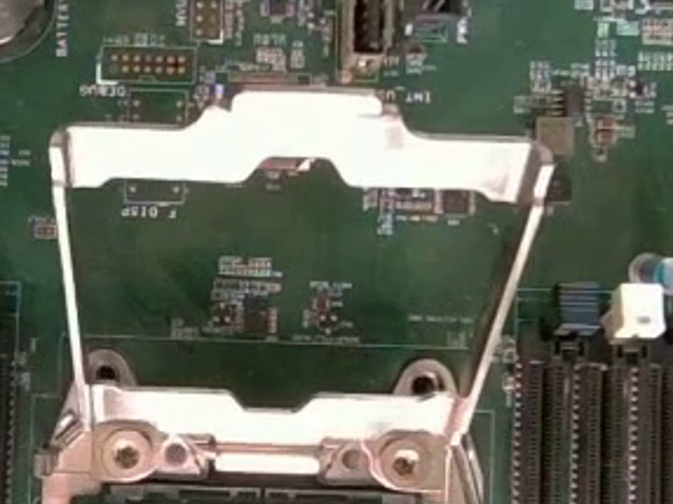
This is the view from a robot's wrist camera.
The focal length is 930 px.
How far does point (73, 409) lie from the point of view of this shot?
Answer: 15.3 cm
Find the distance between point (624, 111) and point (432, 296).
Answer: 4.8 cm
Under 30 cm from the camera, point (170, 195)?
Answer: yes
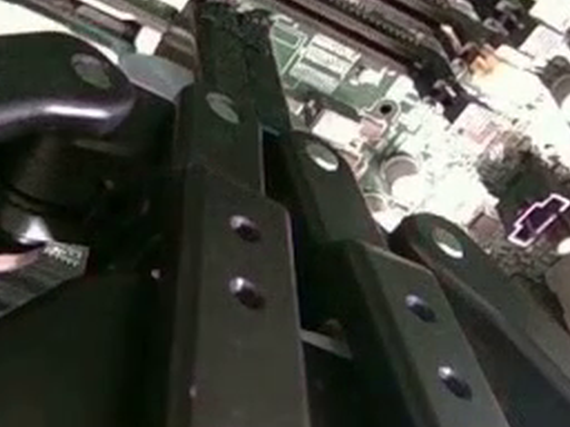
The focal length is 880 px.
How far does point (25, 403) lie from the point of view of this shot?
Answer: 7.0 cm
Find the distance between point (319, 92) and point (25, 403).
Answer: 13.9 cm
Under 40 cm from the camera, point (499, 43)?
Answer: yes
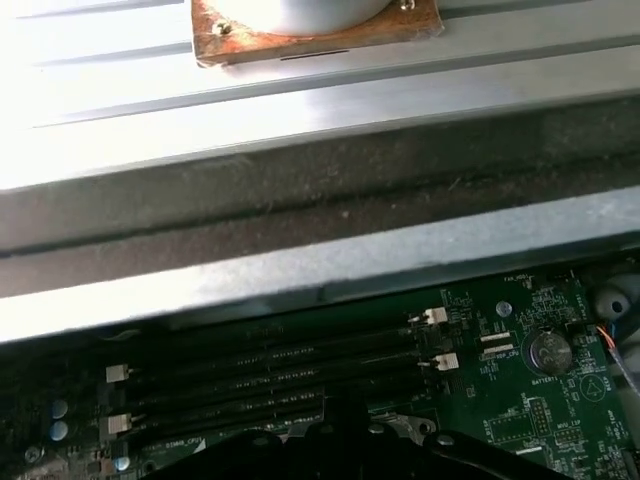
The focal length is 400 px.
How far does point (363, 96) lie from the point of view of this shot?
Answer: 24.7 cm
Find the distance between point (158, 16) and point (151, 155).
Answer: 10.2 cm
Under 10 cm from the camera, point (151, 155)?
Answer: no
